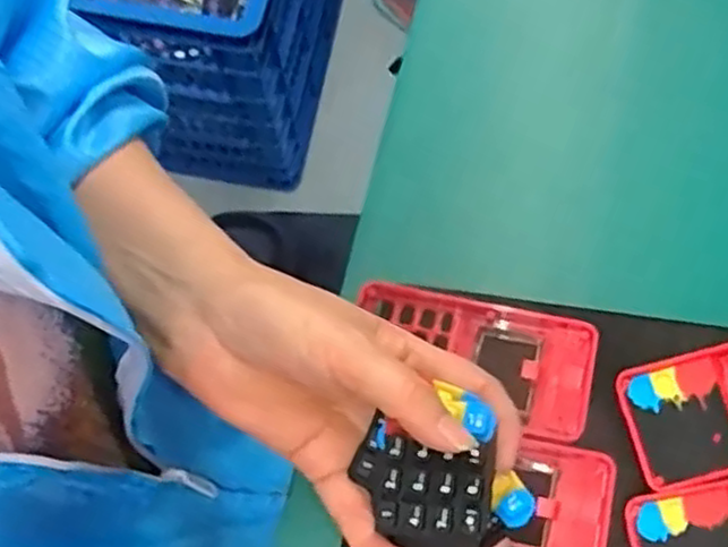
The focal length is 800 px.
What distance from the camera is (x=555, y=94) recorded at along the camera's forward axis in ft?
4.430

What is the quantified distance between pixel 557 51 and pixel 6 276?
1.182 m

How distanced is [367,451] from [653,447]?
147 millimetres

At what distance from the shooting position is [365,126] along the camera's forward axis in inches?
59.84

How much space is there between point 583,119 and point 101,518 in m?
1.164

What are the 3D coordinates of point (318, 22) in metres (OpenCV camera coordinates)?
(-0.068, -0.399, 1.336)

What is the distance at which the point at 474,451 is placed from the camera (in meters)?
0.302

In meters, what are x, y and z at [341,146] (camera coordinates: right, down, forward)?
(-0.039, -0.237, 1.546)

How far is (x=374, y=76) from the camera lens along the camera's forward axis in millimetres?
1485

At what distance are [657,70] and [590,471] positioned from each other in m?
0.980

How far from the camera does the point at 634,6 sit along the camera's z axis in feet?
3.812

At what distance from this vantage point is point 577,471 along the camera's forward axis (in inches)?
14.83

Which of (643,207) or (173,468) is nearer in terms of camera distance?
(173,468)

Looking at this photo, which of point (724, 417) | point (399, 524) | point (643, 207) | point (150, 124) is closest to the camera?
point (399, 524)

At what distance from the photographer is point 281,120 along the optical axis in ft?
3.835

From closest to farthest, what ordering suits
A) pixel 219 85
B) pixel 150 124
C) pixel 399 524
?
pixel 399 524 → pixel 150 124 → pixel 219 85

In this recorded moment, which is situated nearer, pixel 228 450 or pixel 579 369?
pixel 579 369

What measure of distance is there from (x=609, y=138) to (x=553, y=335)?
102.2cm

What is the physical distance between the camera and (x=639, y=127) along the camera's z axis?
128.3 cm

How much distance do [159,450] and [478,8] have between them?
1.087 metres

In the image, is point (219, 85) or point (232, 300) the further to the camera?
point (219, 85)

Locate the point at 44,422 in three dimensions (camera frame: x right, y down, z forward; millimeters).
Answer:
(-120, 57, 316)

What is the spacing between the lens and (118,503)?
1.168 ft
